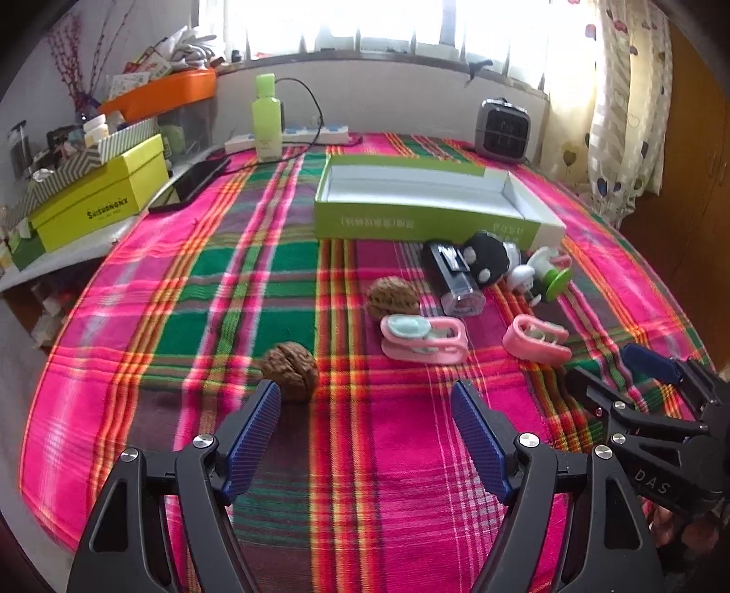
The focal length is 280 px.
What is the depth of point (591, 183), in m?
0.502
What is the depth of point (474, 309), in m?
0.177
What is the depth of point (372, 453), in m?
0.120
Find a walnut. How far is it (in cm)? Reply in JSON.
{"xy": [391, 295], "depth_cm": 15.7}
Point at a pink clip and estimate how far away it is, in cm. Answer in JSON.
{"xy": [530, 338], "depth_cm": 14.6}
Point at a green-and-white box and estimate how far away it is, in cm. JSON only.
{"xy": [401, 194], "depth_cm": 30.6}
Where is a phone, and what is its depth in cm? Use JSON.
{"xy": [178, 192], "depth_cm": 30.8}
